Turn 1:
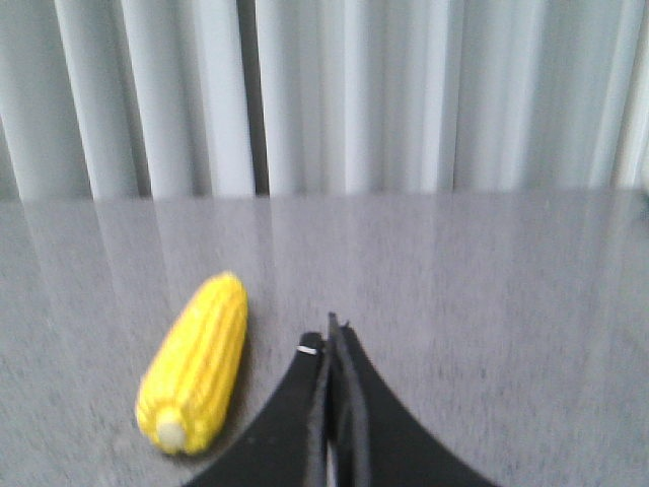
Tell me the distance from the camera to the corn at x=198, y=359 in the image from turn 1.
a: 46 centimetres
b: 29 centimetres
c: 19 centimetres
b
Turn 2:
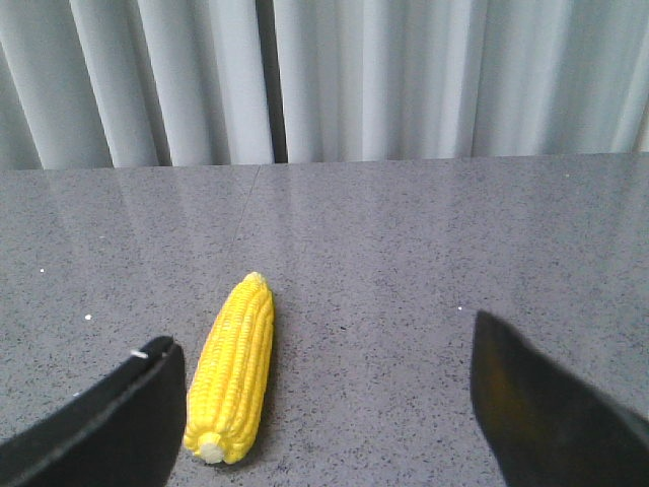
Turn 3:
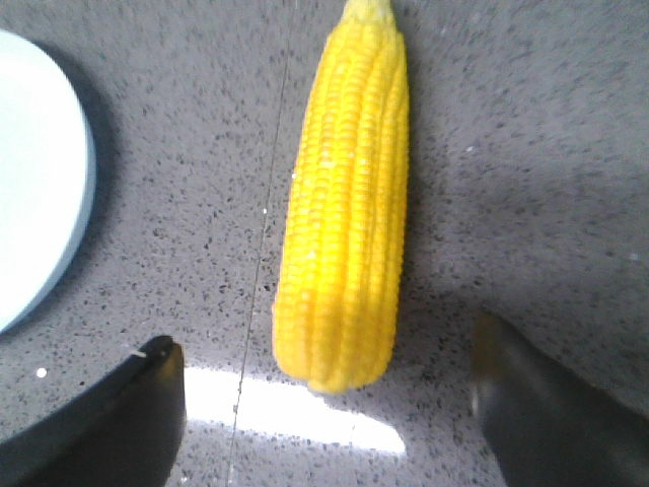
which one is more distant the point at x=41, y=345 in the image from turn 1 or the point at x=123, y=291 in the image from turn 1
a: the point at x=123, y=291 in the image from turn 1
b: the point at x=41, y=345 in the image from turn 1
a
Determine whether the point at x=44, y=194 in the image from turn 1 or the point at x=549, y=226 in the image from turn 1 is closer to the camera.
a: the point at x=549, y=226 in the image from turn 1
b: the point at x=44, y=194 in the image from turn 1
a
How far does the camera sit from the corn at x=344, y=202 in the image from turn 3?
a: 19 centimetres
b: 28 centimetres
a
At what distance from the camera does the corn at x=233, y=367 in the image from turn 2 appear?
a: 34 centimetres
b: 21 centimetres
a
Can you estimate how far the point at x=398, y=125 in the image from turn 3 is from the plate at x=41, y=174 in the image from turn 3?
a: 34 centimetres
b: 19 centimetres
b
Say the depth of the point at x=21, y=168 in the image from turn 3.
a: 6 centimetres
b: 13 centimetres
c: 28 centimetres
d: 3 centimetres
c
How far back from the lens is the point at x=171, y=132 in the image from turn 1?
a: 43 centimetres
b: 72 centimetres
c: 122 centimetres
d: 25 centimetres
b
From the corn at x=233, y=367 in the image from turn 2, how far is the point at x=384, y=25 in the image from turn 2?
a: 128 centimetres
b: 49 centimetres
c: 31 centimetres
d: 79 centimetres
b
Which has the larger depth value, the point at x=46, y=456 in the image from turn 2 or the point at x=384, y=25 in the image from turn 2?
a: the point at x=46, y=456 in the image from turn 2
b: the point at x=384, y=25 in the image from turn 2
b
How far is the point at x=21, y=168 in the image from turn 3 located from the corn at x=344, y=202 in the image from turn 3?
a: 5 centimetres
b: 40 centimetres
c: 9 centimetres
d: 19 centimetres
d
